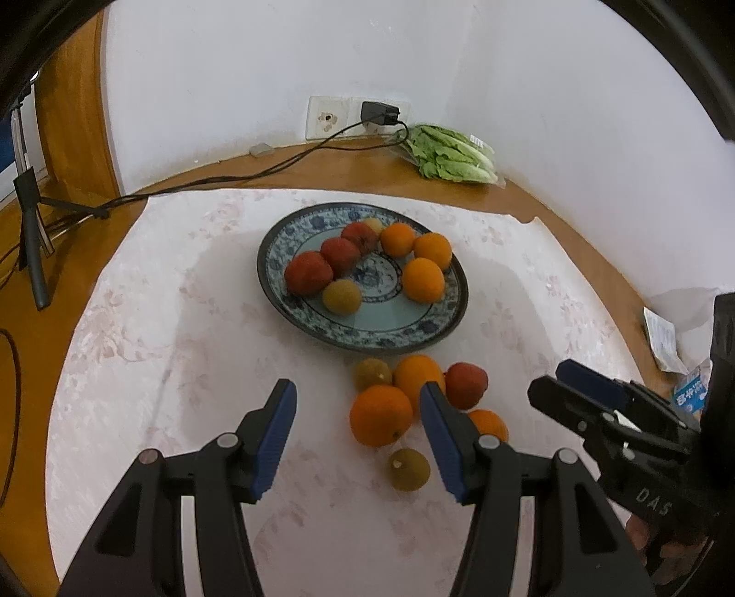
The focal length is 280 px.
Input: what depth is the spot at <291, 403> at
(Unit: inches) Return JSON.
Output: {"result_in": 4.2}
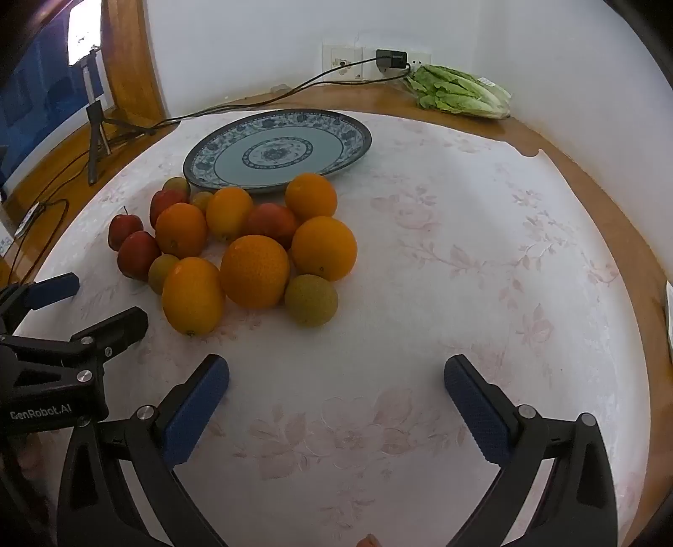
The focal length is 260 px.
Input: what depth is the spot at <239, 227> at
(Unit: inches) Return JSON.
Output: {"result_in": 5.5}
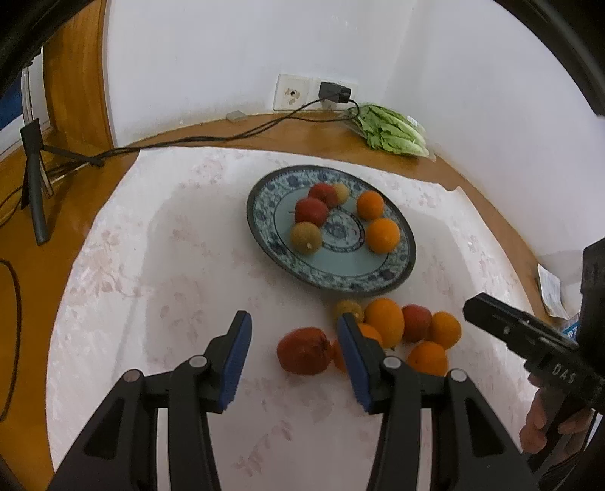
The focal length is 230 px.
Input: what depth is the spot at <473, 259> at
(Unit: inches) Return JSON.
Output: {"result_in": 10.4}
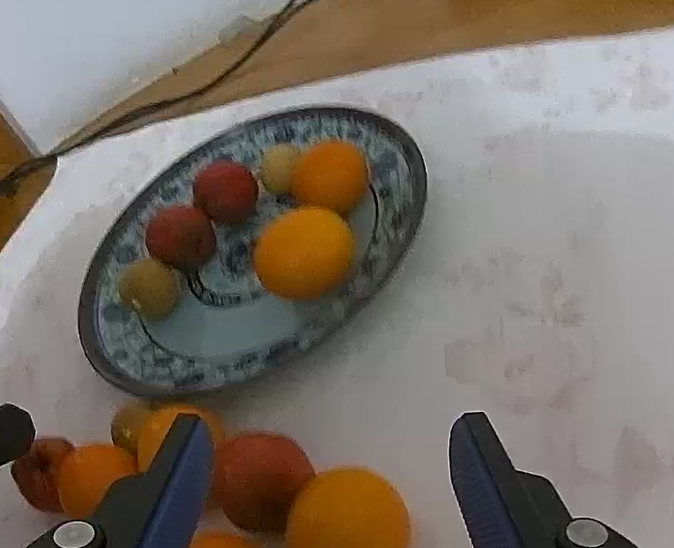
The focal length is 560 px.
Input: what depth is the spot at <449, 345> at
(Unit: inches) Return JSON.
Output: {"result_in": 7.5}
